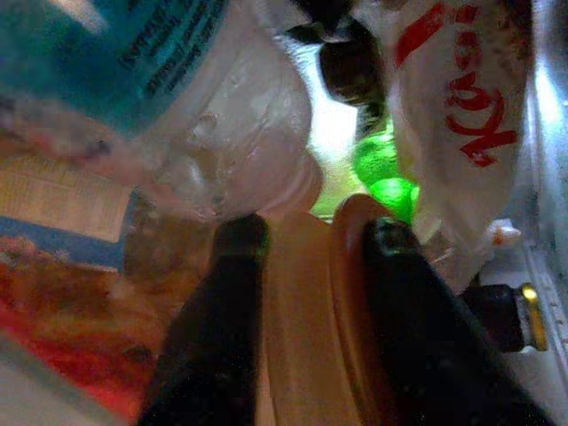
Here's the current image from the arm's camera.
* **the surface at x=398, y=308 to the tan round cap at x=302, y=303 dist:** 1.0 inches
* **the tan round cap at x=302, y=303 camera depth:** 3.4 inches
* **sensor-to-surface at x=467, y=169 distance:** 8.8 inches
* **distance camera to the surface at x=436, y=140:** 8.6 inches
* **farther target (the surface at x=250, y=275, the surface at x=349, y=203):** The surface at x=349, y=203
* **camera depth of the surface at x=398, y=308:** 2.7 inches
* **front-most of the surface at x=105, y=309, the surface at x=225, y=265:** The surface at x=225, y=265
